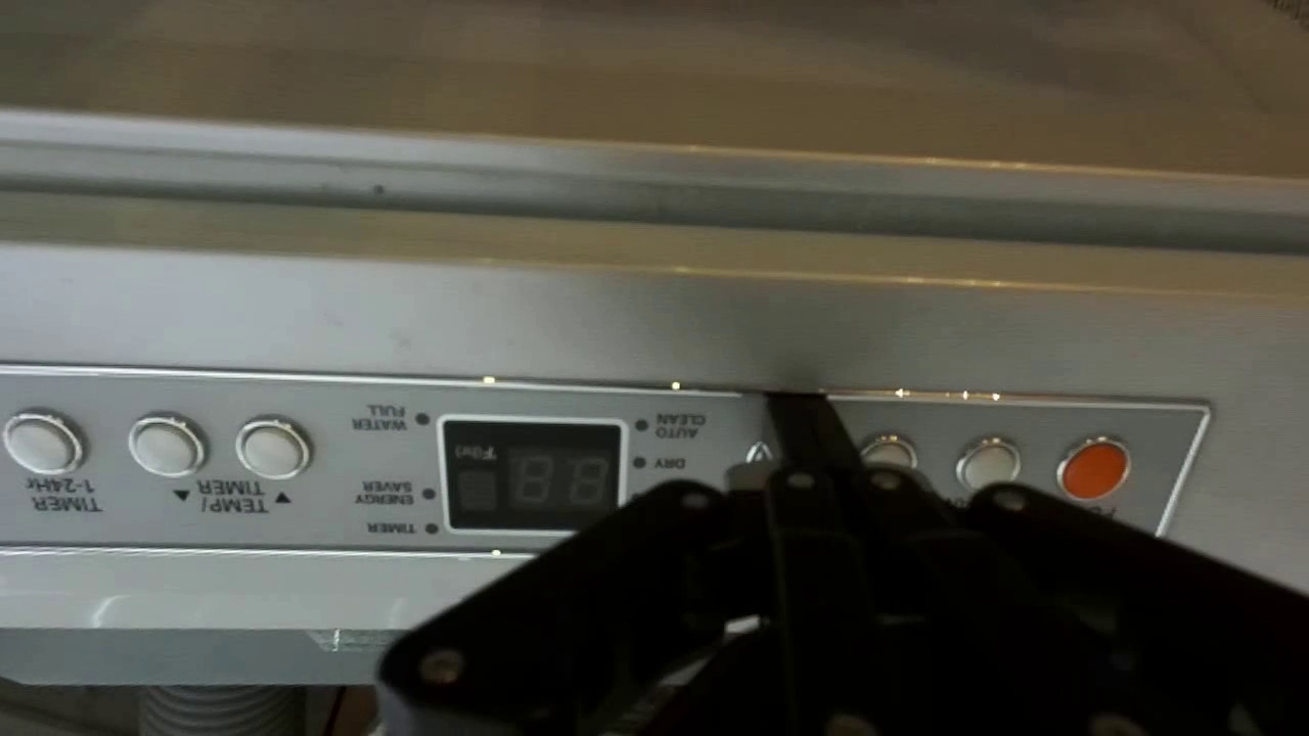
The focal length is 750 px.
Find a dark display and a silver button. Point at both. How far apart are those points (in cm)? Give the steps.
Dark display: at (529, 471), depth: about 17.4 cm
Silver button: at (43, 443), depth: about 16.3 cm
Difference across the image: about 10.4 cm
Depth difference = 17.4 - 16.3 = 1.1 cm
Straight-line distance = sqrt(difference across the image^2 + depth difference^2) = sqrt(10.4^2 + 1.1^2) = 10.5 cm
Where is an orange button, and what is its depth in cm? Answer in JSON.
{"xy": [1092, 471], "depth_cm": 18.2}
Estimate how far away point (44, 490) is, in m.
0.169
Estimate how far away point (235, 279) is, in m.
0.151
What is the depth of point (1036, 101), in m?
0.181
